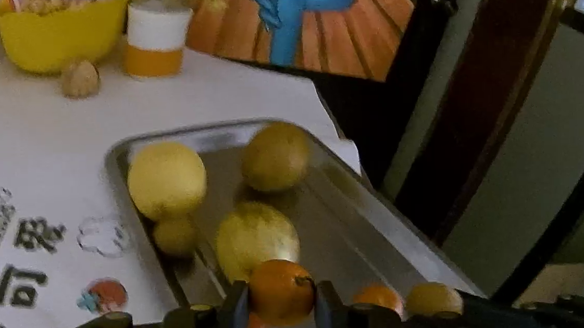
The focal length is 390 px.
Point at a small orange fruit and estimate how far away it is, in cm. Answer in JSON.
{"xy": [279, 284], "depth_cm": 14.2}
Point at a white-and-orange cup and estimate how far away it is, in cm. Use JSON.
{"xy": [158, 16], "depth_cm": 40.4}
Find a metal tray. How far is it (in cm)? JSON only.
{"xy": [355, 239], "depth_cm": 29.8}
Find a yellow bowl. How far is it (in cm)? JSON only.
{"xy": [39, 44], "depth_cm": 35.7}
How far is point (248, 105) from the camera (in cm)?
46.6
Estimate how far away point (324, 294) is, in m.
0.128
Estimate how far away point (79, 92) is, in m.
0.377
